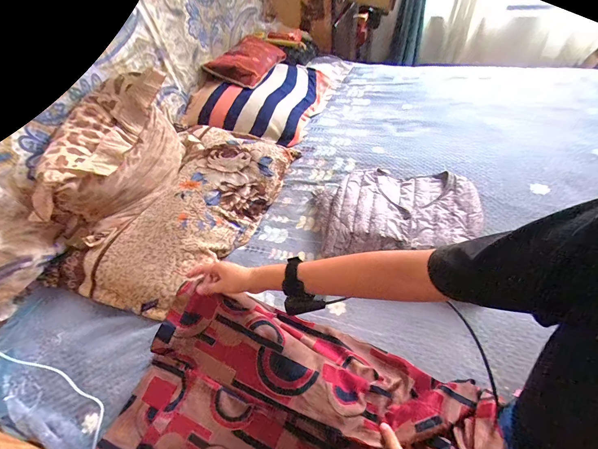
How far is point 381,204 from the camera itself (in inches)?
30.01

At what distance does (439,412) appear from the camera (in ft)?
1.583

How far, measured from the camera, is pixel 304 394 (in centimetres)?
48.4

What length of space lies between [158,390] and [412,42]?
8.680 feet

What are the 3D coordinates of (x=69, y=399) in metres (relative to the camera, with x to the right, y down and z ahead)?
(-0.438, 0.333, 0.561)

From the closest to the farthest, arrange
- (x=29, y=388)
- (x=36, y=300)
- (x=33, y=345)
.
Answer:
1. (x=29, y=388)
2. (x=33, y=345)
3. (x=36, y=300)

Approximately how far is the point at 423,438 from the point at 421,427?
0.072 ft

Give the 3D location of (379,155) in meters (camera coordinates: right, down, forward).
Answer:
(0.270, -0.233, 0.993)

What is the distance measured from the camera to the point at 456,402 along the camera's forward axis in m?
0.494

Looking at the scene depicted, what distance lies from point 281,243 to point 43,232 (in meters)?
0.563

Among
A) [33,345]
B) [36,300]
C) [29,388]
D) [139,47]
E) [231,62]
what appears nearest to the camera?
[29,388]

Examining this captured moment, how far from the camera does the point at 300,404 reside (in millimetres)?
477

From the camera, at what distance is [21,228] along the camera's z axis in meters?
0.657

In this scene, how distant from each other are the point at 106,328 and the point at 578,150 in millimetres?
1435

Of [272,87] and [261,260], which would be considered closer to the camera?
[261,260]

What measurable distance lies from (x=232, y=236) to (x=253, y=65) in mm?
740

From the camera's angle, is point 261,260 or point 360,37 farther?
point 360,37

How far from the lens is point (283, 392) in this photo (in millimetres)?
487

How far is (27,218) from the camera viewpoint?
2.183ft

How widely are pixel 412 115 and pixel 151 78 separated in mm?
927

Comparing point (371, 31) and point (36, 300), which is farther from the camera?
point (371, 31)

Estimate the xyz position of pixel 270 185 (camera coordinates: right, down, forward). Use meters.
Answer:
(-0.089, -0.121, 0.919)

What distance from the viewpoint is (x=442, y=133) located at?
3.416 ft
